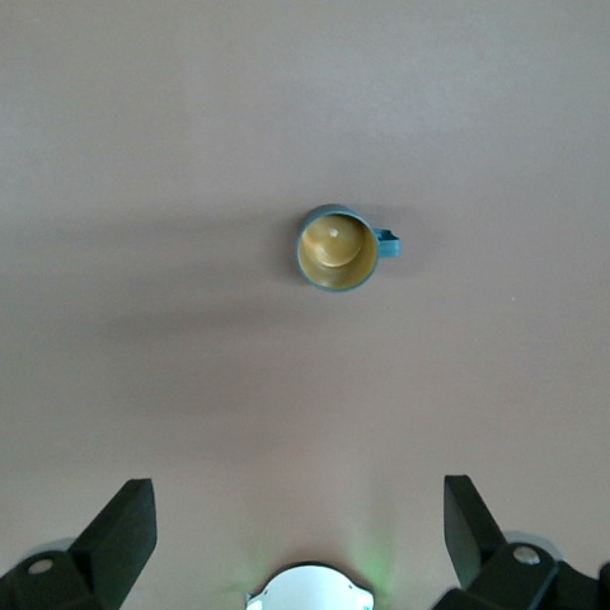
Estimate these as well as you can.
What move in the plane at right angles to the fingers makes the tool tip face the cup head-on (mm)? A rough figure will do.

right: 22mm, up: 77mm

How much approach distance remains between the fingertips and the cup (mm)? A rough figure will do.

approx. 416mm

